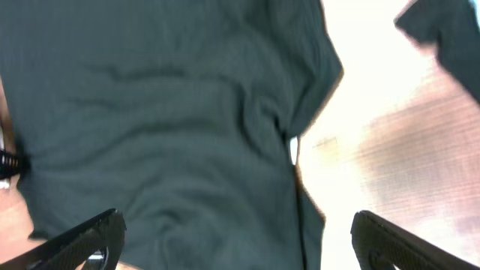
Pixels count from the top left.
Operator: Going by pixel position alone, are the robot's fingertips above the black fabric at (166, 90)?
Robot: No.
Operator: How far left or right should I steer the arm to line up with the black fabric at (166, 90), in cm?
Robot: 8.7 cm to the left.
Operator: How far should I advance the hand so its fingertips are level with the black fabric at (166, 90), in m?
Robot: Roughly 0.213 m ahead of the tips.
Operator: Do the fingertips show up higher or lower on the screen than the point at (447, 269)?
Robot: The fingertips are higher in the photo.
